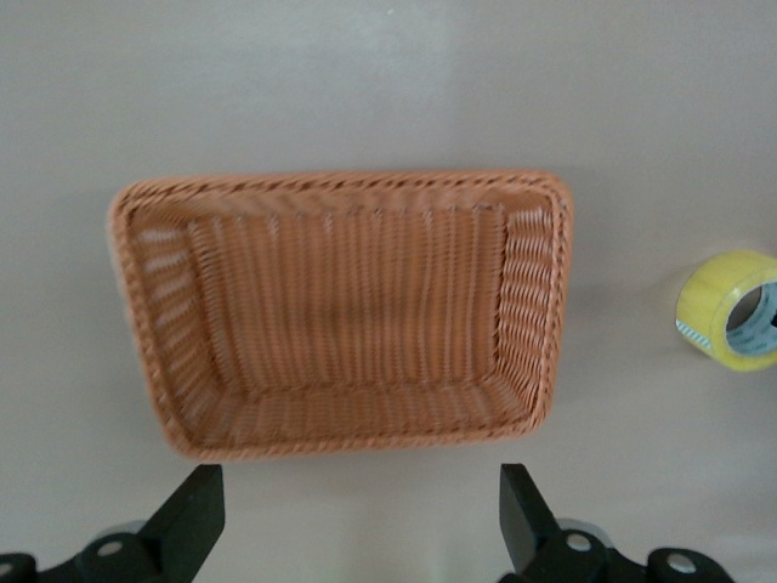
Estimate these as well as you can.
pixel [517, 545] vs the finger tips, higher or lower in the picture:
Lower
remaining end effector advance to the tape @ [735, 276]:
0.275 m
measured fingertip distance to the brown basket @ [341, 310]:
0.274 m
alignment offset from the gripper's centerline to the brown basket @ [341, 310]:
Left: 0.036 m and up: 0.026 m
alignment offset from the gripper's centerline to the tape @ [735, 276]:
Right: 0.328 m and up: 0.057 m
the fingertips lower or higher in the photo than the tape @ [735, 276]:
Lower
